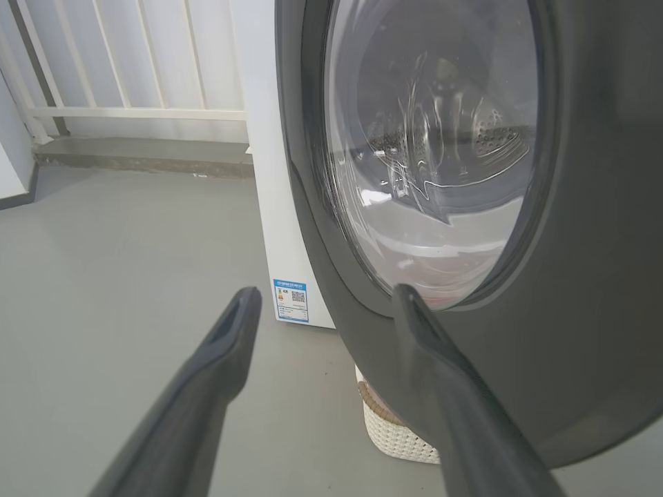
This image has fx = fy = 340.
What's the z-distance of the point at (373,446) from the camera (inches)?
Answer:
20.8 inches
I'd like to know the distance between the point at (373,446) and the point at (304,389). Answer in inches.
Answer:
5.9 inches
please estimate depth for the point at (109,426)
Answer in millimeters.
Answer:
549 millimeters
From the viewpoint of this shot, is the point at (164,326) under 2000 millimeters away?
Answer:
yes
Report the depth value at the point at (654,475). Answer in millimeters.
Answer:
470 millimeters
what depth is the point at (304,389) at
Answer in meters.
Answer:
0.610 meters
